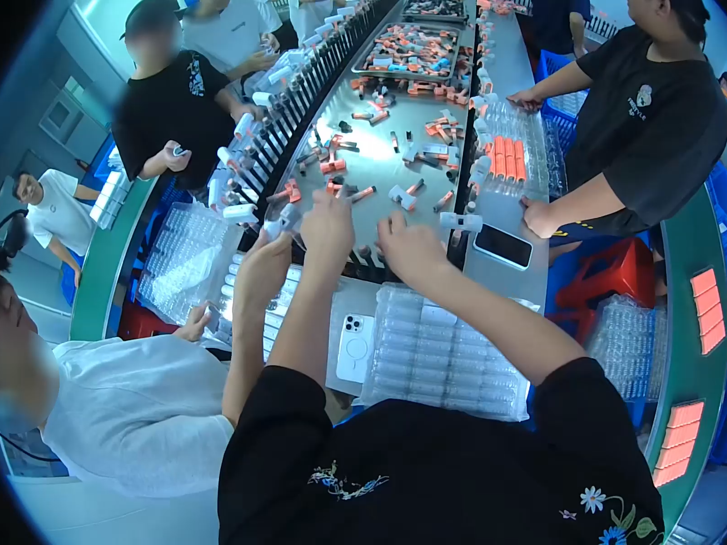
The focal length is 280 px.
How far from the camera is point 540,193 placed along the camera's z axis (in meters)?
0.688

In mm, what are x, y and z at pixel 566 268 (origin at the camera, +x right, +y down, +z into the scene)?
(1260, -32, 1410)

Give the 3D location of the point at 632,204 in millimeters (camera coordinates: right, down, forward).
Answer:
(580, -155, 381)

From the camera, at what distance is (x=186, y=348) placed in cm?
51.5

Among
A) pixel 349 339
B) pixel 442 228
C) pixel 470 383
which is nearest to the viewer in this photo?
pixel 442 228

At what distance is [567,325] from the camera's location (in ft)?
3.606

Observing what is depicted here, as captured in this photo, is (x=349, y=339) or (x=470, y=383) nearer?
(x=470, y=383)

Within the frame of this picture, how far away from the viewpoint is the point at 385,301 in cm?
63.3

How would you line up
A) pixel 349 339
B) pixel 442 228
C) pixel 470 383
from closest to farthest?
pixel 442 228 < pixel 470 383 < pixel 349 339

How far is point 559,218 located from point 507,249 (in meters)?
0.621

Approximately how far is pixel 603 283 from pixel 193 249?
1637mm

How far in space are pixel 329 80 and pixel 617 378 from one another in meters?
1.622

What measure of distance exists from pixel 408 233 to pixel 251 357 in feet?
0.992

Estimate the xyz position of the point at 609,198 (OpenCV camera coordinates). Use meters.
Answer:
(0.520, -0.163, 0.407)

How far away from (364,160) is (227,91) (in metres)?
0.697

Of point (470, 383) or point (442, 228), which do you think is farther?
point (470, 383)

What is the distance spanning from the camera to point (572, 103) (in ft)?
2.893

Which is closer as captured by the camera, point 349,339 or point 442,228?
point 442,228

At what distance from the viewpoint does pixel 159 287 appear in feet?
2.272

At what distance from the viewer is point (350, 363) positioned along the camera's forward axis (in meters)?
0.641

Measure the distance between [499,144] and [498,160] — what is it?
0.232 feet

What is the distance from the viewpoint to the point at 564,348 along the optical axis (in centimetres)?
26.9

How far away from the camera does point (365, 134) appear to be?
859mm
